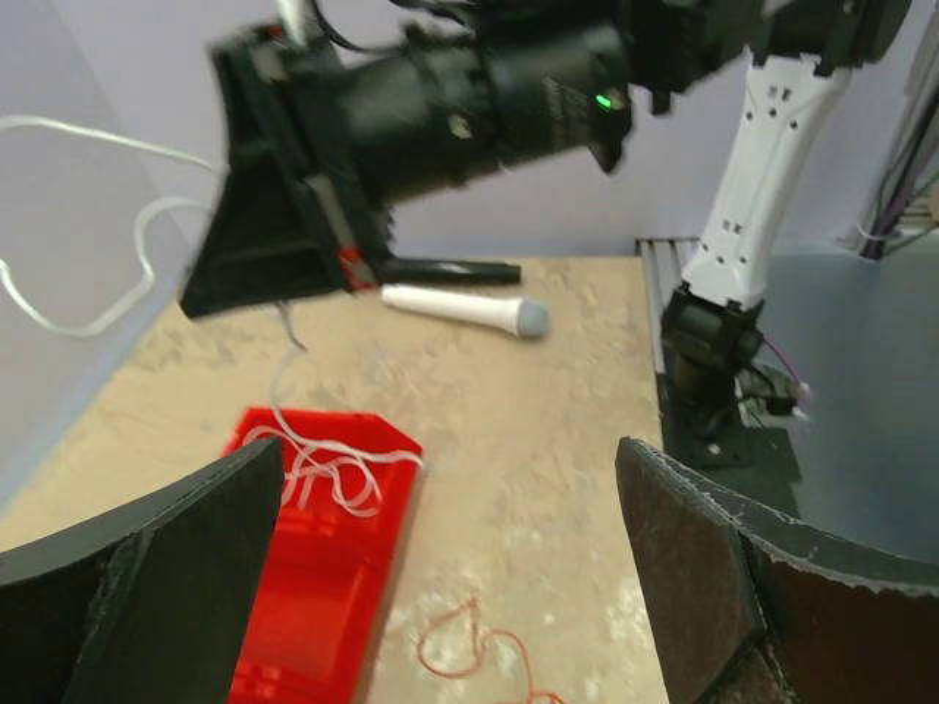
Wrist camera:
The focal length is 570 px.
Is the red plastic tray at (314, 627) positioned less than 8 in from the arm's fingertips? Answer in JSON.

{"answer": false}

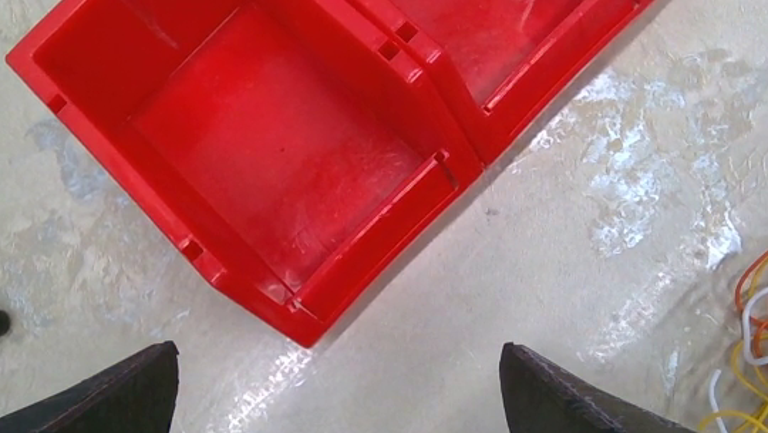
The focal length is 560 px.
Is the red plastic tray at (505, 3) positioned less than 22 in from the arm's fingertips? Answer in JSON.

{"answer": true}

